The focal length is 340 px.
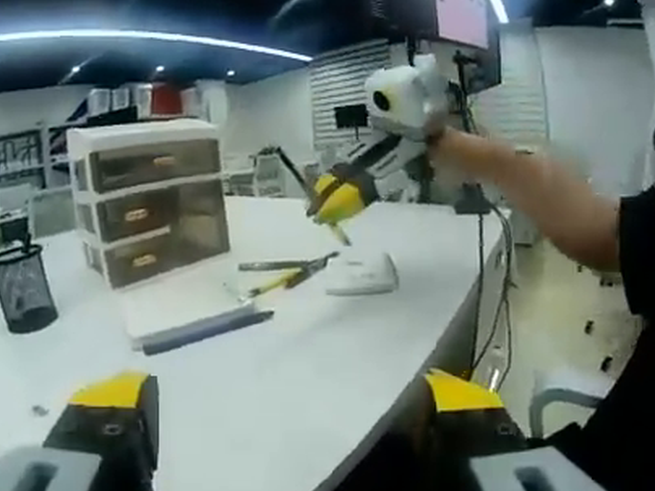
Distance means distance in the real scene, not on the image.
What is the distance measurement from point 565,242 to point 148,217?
0.54 m

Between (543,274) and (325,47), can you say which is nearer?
(543,274)

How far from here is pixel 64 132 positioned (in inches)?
147.67

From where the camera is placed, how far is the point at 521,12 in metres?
3.40

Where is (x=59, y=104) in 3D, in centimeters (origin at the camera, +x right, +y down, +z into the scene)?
(-405.6, -209.7, 369.2)

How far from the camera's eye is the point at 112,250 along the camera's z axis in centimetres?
40.8

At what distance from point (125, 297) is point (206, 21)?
4.24 m

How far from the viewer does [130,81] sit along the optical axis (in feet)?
15.11

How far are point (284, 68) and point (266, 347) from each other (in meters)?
6.08

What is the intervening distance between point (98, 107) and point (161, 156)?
195.68 inches

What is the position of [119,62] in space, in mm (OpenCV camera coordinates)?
(-3037, -2687, 3832)

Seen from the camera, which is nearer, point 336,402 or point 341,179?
point 336,402

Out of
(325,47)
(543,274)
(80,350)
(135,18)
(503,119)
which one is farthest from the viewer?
(325,47)

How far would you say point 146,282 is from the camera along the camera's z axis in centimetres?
45.4

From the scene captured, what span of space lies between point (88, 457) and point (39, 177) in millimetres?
5301

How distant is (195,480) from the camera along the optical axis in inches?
6.06

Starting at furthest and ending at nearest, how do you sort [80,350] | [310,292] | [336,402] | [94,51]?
[94,51], [310,292], [80,350], [336,402]

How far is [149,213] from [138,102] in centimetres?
519.5

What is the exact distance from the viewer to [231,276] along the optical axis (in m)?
0.48

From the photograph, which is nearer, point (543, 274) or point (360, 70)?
point (543, 274)

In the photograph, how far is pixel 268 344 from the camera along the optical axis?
0.31 metres

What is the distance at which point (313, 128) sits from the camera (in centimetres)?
544.1

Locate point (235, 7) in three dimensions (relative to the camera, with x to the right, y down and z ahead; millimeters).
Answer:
(-1006, -2777, 3186)
